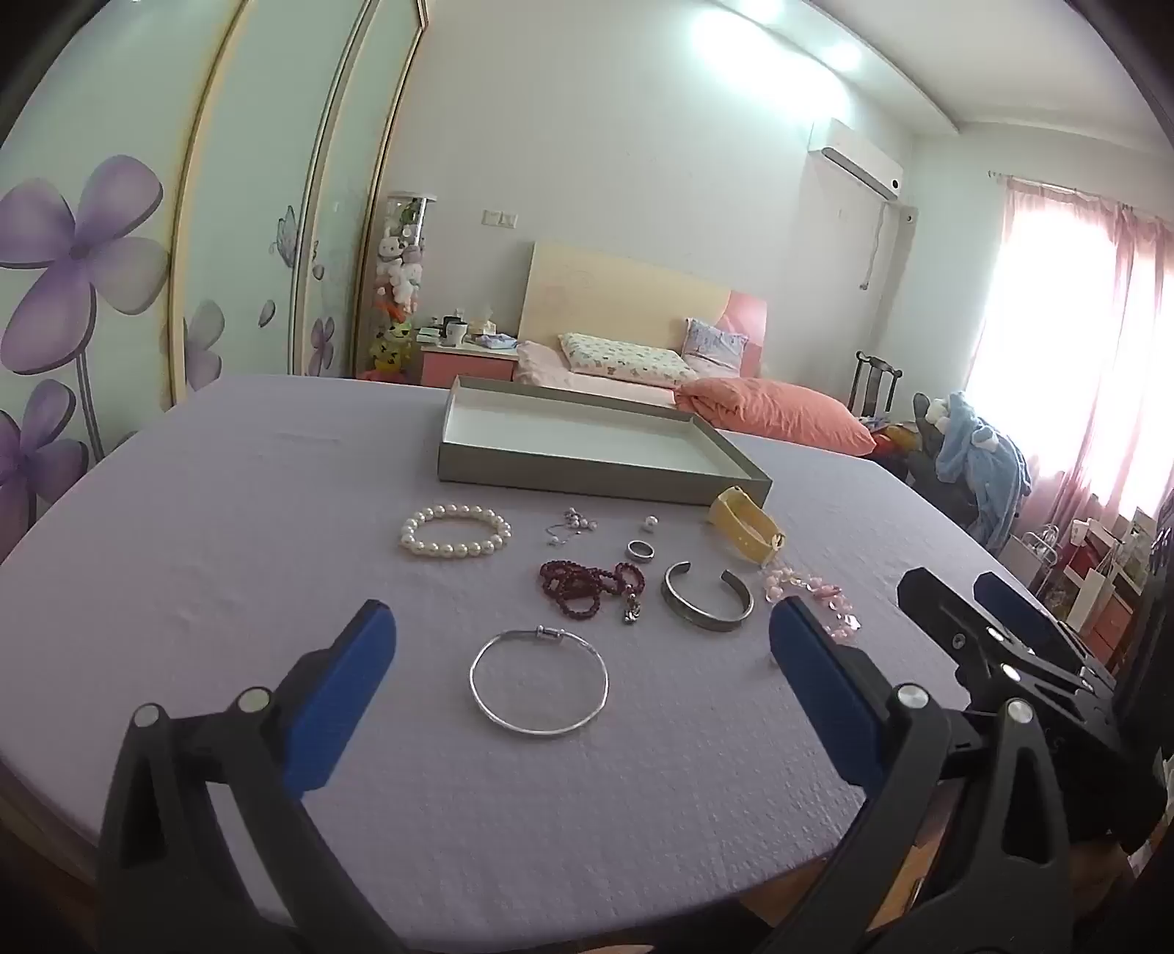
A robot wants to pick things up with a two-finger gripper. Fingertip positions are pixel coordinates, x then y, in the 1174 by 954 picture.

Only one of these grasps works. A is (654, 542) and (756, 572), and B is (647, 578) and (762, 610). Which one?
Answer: B

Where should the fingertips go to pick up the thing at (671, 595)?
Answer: [[651, 571], [761, 622]]

